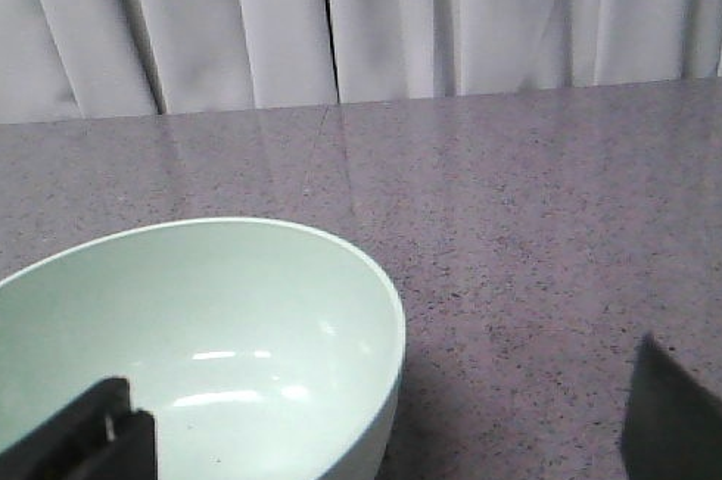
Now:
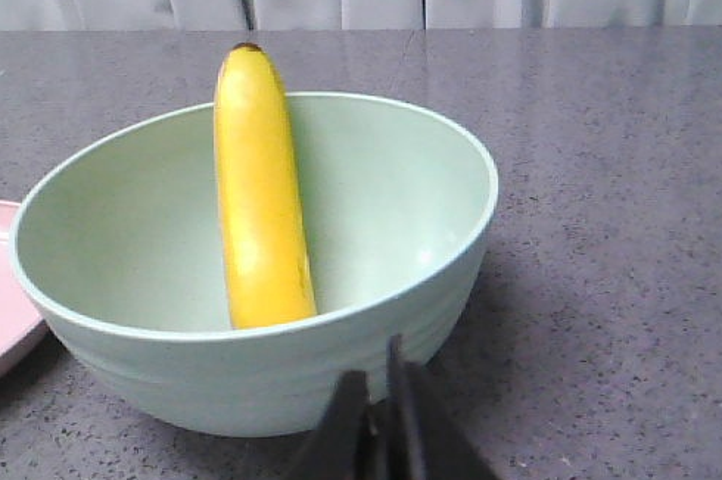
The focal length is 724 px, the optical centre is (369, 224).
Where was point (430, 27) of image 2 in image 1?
[345, 101]
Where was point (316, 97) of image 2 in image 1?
[214, 224]
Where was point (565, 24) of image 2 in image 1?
[477, 91]
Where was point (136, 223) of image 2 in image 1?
[20, 385]
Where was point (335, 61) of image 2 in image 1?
[248, 145]
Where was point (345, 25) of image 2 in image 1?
[258, 104]
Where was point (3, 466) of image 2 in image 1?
out of view
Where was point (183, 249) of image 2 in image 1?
hidden
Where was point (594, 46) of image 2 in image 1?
[507, 113]
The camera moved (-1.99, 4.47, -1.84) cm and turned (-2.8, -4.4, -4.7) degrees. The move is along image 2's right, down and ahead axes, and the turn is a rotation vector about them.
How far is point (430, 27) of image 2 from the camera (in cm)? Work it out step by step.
Same point in image 1: (345, 101)
Lens distortion: small
With the camera's turn undone = (345, 101) rotated by (2.8, 4.4, 4.7) degrees = (412, 65)
Parallax in y = 65 − 27 = 38 px
Pixels from centre = 65 − 224 = -159 px
Depth = (focal length × move down − pixels from centre × move ahead) ÷ parallax = (724 × 4.47 − (-159) × (-1.84)) ÷ 38 = (3236.28 − 292.56) ÷ 38 = 2943.72 ÷ 38 = 77.5 cm
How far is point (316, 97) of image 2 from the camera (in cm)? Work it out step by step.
Same point in image 1: (214, 224)
Lens distortion: small
With the camera's turn undone = (214, 224) rotated by (2.8, 4.4, 4.7) degrees = (273, 179)
Parallax in y = 179 − 97 = 82 px
Pixels from centre = 179 − 224 = -45 px
Depth = (focal length × move down − pixels from centre × move ahead) ÷ parallax = (724 × 4.47 − (-45) × (-1.84)) ÷ 82 = (3236.28 − 82.8) ÷ 82 = 3153.48 ÷ 82 = 38.5 cm
